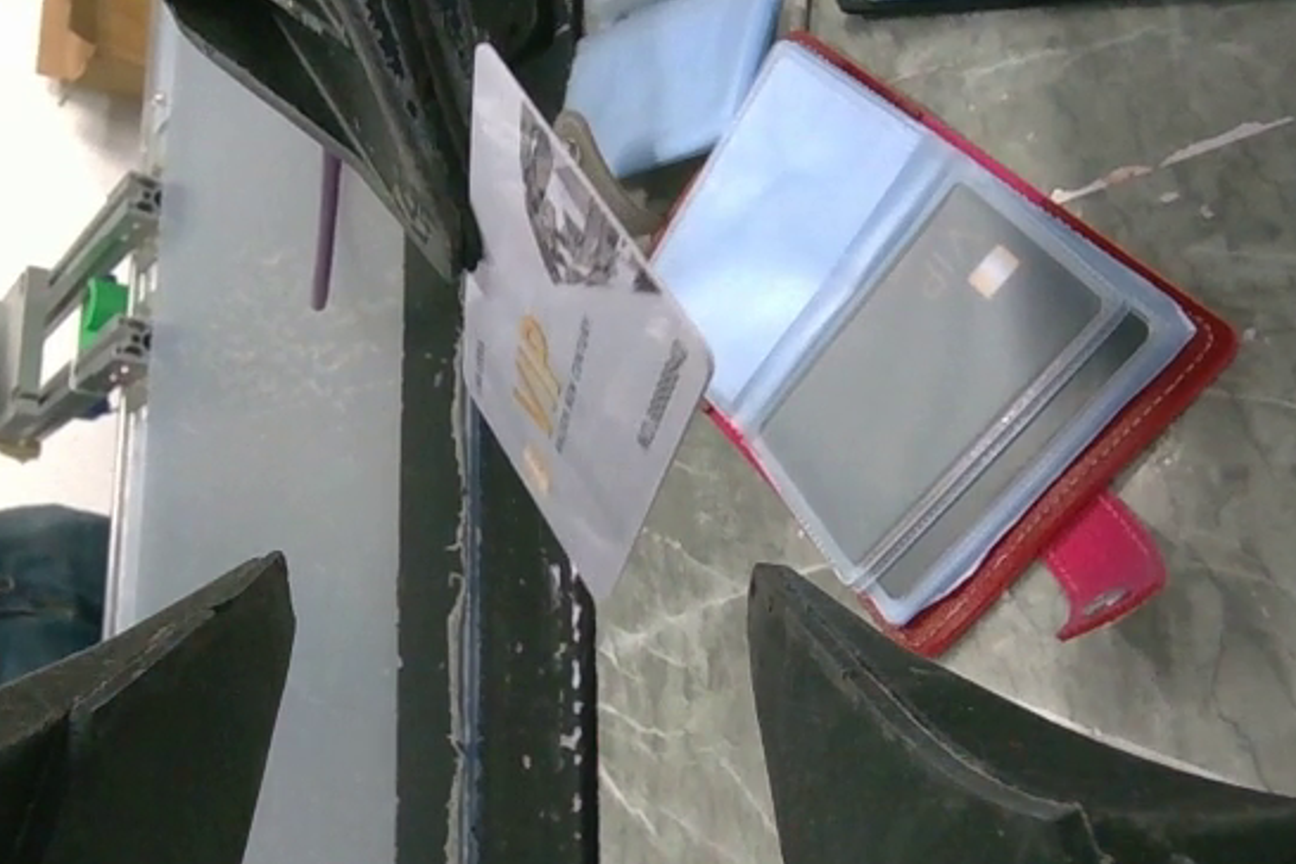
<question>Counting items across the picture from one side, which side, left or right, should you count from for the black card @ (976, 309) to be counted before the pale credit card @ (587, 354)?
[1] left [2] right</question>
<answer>[2] right</answer>
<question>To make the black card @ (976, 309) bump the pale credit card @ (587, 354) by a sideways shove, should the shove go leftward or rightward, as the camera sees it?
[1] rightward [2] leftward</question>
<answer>[2] leftward</answer>
